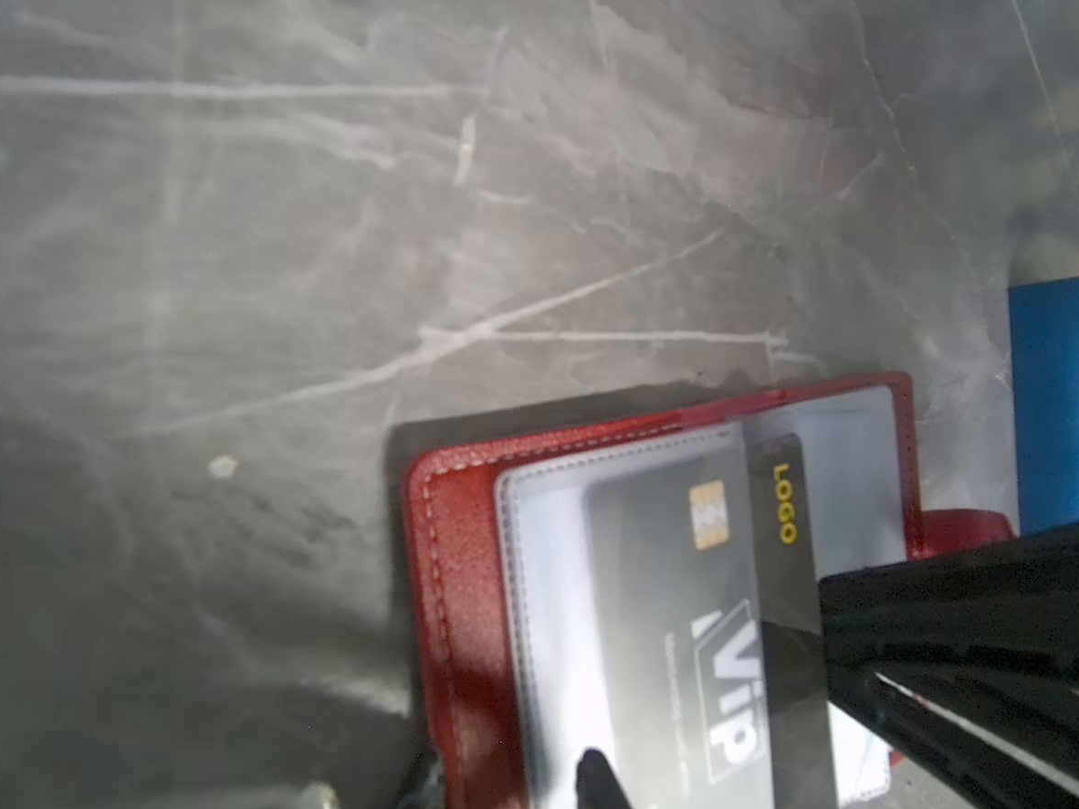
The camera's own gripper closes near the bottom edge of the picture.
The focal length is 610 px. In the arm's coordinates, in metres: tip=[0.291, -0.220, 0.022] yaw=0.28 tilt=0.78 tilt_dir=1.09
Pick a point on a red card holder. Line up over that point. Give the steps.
Red card holder: pixel (449, 486)
Spot straight below the gripper: (518, 769)
Gap right in the picture ≈ -0.012 m
Gap up in the picture ≈ 0.042 m
Picture right, in the arm's axes = (cos(yaw), sin(yaw)) = (cos(0.28), sin(0.28)) = (0.961, 0.276)
Picture up, in the arm's axes = (-sin(yaw), cos(yaw)) = (-0.276, 0.961)
Move = gap right * picture right + gap up * picture up = -0.012 * (0.961, 0.276) + 0.042 * (-0.276, 0.961) = (-0.023, 0.037) m
New position = tip + move = (0.291, -0.220) + (-0.023, 0.037) = (0.268, -0.183) m
Length of the move = sqrt((-0.023)^2 + 0.037^2) = 0.044 m
Lined up before moving (within 0.02 m)? 0.044 >= 0.02, so no
